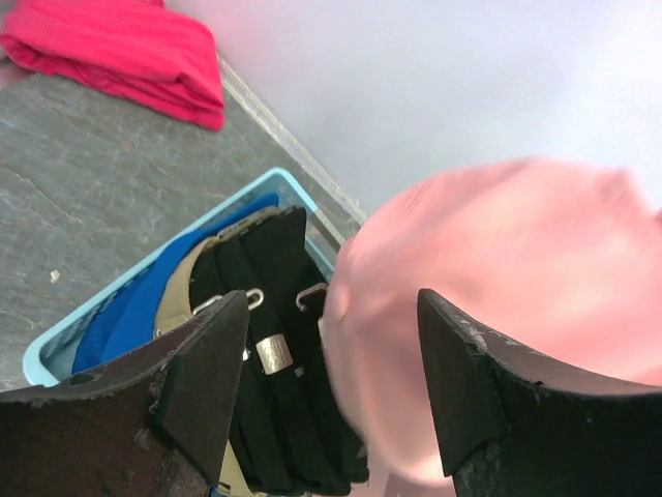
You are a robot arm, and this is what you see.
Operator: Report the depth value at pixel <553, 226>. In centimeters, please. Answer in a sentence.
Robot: Pixel <553, 226> is at a depth of 15.3 centimeters.
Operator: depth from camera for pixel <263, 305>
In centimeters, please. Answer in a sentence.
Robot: Relative to the camera, pixel <263, 305> sits at a depth of 26.4 centimeters.
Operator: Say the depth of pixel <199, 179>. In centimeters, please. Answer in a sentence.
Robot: In camera coordinates, pixel <199, 179> has a depth of 46.7 centimeters.
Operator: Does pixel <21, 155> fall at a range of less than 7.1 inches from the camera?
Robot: No
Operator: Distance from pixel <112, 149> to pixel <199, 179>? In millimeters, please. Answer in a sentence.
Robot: As the crow flies, pixel <199, 179> to pixel <112, 149> is 93 millimeters.
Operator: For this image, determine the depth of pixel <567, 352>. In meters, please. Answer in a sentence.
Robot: The distance from the camera to pixel <567, 352> is 0.140 meters.
